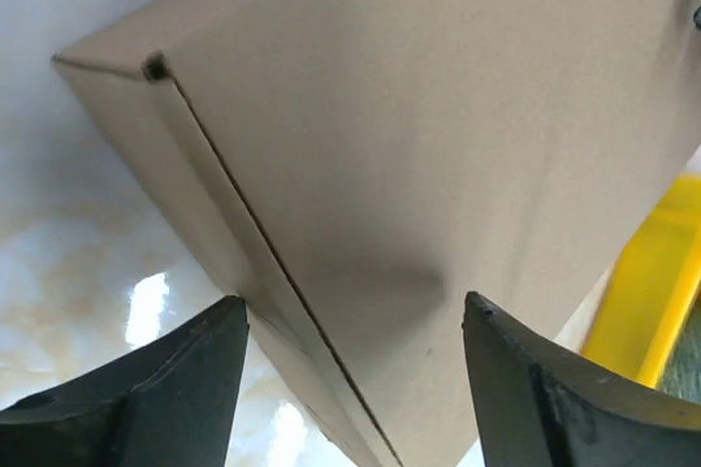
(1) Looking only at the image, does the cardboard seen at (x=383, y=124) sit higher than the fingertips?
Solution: Yes.
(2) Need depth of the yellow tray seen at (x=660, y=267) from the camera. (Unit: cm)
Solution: 40.0 cm.
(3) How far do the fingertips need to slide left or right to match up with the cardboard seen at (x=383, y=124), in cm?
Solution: Right: 0.6 cm.
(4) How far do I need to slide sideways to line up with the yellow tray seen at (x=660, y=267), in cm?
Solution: Right: 24.4 cm.
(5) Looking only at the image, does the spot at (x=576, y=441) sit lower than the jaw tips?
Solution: Yes.
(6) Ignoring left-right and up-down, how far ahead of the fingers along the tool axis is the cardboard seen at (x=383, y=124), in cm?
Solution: 1.2 cm.
